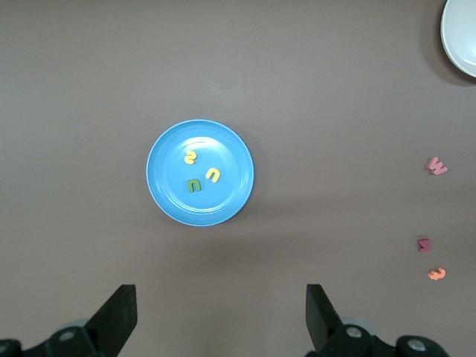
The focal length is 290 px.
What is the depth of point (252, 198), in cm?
55.8
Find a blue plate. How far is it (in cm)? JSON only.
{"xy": [198, 171], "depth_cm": 54.6}
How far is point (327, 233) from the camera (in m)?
0.567
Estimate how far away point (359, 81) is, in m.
0.531
